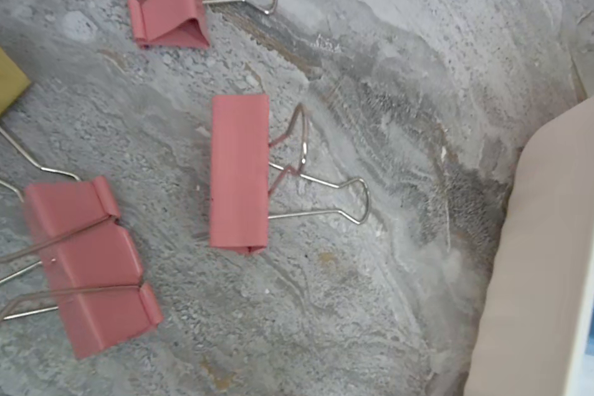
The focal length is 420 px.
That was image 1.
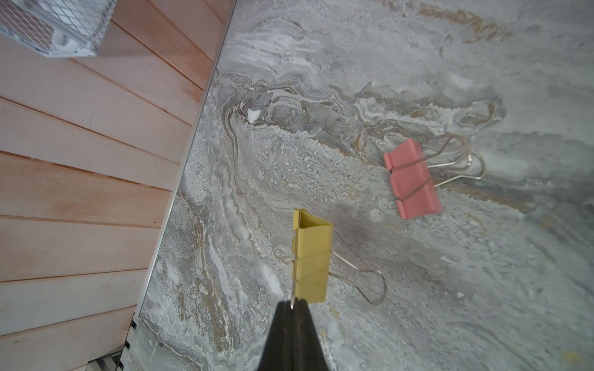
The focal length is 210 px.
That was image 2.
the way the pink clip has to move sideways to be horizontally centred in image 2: left.
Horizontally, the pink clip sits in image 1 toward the left.
